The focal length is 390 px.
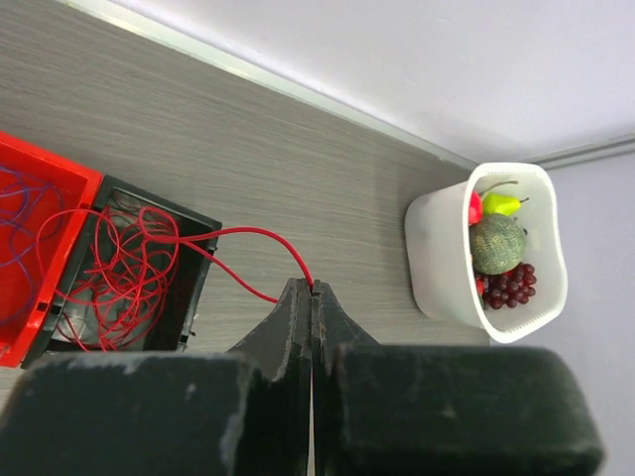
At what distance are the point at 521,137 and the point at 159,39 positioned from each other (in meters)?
0.66

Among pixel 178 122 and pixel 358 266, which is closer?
pixel 178 122

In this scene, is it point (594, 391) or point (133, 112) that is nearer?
point (133, 112)

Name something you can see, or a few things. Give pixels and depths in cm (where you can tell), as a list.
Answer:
- red bin (50, 159): 32.3 cm
- fruit basket (437, 268): 63.2 cm
- black bin (198, 288): 39.1 cm
- red wire (260, 231)

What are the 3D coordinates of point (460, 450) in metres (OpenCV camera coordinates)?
(0.011, 0.016, 0.029)

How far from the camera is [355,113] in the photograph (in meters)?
0.66

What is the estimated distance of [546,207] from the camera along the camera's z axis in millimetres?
781

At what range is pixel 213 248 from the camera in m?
0.40

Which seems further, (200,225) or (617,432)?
(617,432)

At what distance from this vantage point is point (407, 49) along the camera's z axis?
51.9cm

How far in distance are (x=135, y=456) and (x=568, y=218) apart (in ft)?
3.12

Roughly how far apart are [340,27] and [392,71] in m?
0.12

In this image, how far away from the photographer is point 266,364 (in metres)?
0.07

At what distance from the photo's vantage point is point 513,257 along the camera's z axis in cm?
71.7

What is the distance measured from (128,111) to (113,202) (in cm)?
11.9

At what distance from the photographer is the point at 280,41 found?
1.687ft

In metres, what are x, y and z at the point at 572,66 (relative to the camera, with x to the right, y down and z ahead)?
(0.357, -0.243, 0.541)

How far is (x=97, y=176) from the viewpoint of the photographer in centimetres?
34.5
